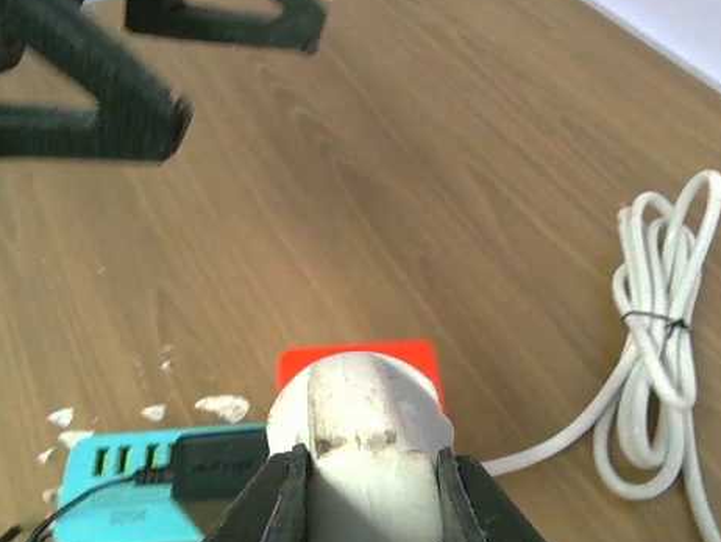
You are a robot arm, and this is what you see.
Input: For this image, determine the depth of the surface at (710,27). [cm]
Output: Around 47.8 centimetres.
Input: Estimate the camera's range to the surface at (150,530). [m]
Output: Around 0.248 metres.
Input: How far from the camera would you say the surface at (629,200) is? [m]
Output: Around 0.398 metres.
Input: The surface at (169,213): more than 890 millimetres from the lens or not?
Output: Nope.
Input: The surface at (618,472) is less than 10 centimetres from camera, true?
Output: Nope.
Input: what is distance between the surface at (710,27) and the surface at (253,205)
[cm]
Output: Around 38.8 centimetres.
